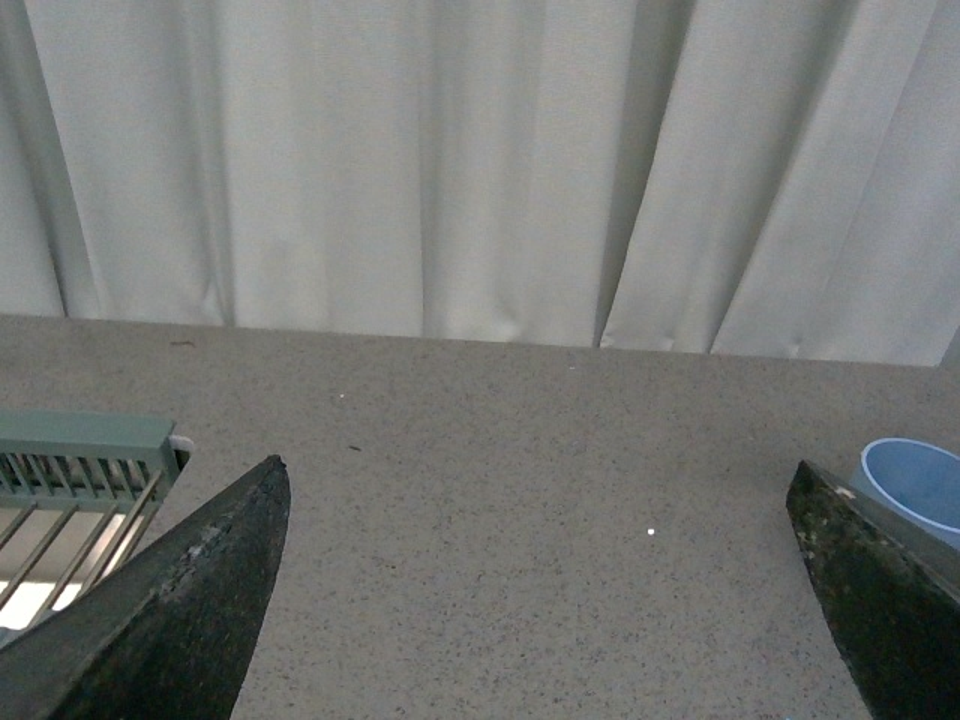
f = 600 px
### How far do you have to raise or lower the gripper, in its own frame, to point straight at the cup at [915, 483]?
Down by 19.2 cm.

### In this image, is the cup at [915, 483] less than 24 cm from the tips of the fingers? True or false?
False.

